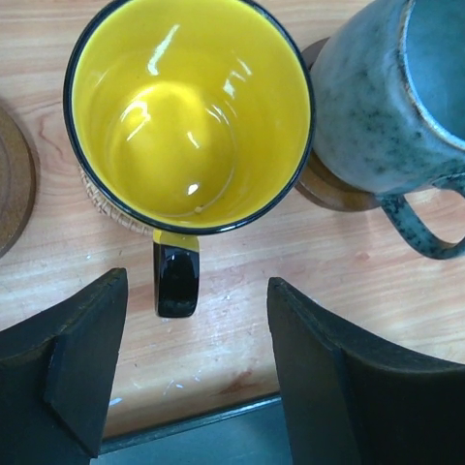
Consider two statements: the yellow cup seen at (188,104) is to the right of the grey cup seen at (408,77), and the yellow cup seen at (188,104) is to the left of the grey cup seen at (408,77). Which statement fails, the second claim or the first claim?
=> the first claim
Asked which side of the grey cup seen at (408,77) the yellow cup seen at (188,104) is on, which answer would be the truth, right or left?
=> left
